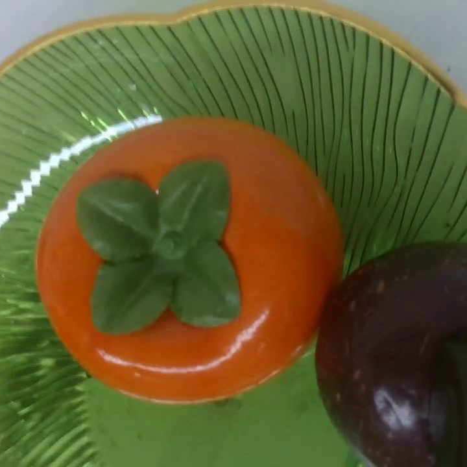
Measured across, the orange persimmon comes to 81 millimetres.
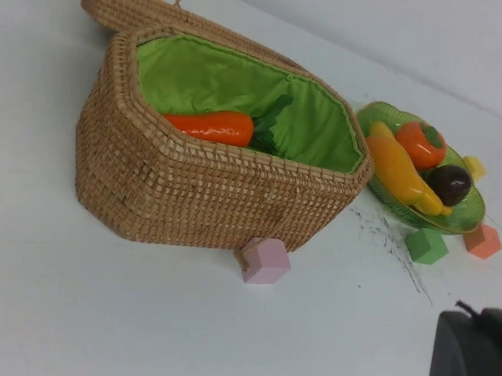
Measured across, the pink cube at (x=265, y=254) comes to 48 millimetres.
